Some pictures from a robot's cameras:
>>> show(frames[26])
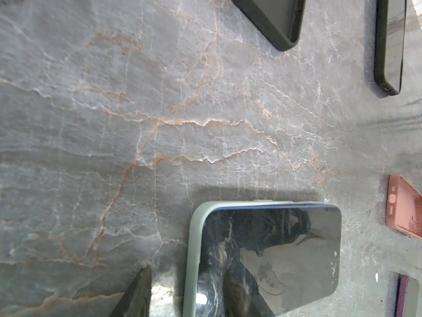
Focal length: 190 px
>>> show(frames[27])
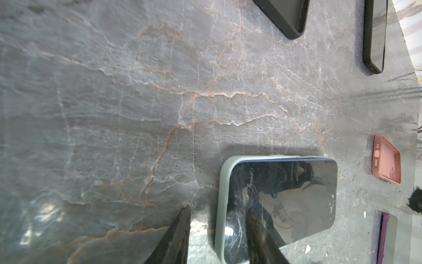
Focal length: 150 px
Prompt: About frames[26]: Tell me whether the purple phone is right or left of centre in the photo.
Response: right

